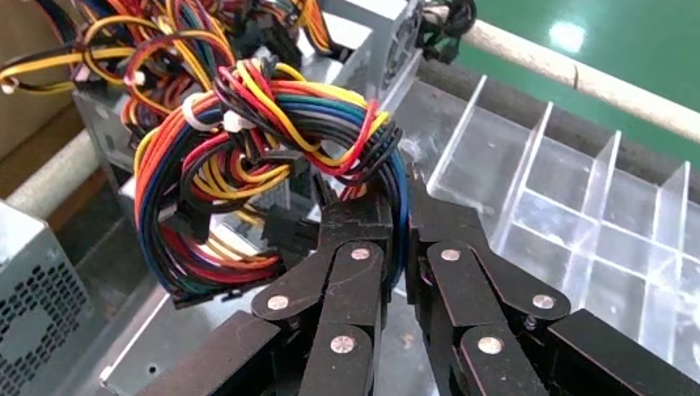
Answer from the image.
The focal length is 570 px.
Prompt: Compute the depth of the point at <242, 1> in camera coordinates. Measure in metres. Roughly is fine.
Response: The depth is 0.41 m.

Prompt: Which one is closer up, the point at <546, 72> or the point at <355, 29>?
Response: The point at <355, 29> is closest.

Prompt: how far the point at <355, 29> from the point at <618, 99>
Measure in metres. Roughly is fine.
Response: About 0.30 m, straight-line.

